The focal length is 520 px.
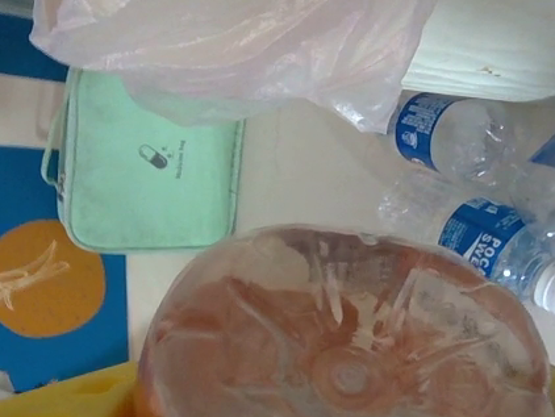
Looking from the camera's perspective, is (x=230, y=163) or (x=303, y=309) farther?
(x=230, y=163)

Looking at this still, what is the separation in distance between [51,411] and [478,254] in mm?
279

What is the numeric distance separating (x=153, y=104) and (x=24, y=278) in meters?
0.561

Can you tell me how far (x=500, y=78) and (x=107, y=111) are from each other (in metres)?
0.518

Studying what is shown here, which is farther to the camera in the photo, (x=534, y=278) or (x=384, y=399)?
(x=534, y=278)

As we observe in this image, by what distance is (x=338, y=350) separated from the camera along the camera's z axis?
0.228ft

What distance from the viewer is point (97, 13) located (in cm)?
14.2

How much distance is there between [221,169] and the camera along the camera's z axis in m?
0.737

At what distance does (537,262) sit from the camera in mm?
293

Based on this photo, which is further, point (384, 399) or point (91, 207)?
point (91, 207)

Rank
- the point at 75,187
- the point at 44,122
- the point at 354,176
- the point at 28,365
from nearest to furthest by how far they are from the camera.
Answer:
1. the point at 354,176
2. the point at 75,187
3. the point at 28,365
4. the point at 44,122

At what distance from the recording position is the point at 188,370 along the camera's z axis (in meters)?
0.067

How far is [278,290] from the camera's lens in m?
0.076

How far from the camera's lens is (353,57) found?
0.479 ft

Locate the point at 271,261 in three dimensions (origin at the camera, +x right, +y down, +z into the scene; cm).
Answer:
(-0.1, 0.8, 7.9)

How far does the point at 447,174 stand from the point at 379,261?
0.291 m

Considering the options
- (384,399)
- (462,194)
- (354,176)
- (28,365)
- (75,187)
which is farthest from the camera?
(28,365)

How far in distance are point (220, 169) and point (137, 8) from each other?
600 millimetres

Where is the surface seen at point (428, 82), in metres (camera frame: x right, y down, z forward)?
(0.073, -0.061, 0.244)

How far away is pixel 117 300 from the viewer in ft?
2.568

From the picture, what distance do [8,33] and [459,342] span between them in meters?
0.883

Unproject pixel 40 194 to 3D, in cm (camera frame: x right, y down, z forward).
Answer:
(-33.6, -2.1, 76.5)

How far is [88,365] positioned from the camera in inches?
29.33
